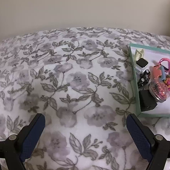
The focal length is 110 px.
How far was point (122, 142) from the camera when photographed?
0.725 ft

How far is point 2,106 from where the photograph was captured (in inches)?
11.77

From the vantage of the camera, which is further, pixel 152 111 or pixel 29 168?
pixel 152 111

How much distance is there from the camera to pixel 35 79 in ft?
1.17

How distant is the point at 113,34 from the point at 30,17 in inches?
20.70

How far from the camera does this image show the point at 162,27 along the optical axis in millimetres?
483

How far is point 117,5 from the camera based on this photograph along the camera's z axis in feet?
1.50

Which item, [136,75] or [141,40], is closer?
[136,75]

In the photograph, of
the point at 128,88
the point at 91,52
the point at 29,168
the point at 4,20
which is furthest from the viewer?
the point at 4,20

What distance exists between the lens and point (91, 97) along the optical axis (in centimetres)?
30.1

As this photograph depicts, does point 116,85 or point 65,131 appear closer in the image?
point 65,131

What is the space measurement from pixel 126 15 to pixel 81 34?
0.909 ft

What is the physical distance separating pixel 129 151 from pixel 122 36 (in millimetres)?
489

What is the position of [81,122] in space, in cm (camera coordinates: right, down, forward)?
(-0.8, 9.2, 26.1)

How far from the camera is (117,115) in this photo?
0.26 metres

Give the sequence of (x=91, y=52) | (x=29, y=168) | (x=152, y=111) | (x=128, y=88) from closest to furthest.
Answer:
(x=29, y=168) → (x=152, y=111) → (x=128, y=88) → (x=91, y=52)

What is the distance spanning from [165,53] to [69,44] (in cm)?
43.1

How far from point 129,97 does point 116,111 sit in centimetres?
6.1

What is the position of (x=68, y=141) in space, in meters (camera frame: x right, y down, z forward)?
(-0.039, 0.133, 0.233)

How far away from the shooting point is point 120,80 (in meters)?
0.33

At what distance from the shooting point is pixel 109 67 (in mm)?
364

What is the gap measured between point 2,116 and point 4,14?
717 mm

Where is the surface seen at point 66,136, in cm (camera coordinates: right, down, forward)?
(-4.5, 12.2, 24.2)
